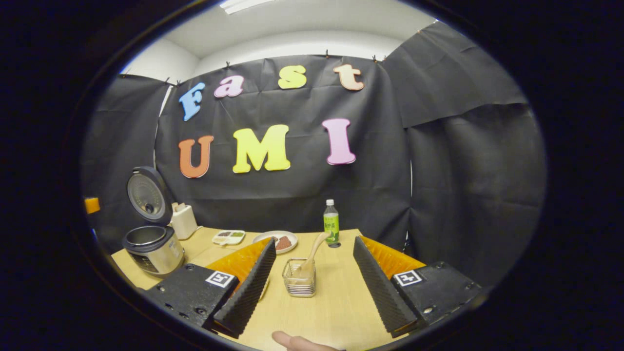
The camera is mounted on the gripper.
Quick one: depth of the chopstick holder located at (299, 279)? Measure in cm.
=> 30.1 centimeters or so.
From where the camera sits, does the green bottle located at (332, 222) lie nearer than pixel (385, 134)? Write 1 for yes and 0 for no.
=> 1
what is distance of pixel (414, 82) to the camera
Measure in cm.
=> About 64.9 centimeters.
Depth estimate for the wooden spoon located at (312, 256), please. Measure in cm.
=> Roughly 38.0 centimeters from the viewpoint.
